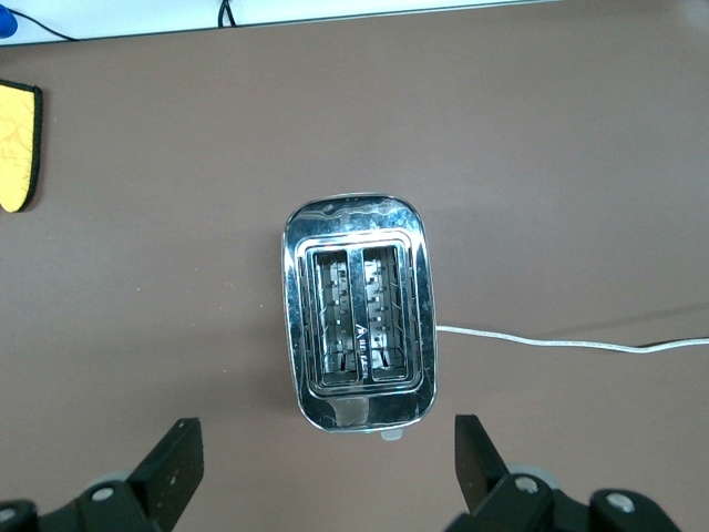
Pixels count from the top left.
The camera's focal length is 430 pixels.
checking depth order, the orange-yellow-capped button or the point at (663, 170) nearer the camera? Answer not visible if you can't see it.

not visible

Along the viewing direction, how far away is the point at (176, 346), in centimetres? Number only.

62.6

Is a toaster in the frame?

yes

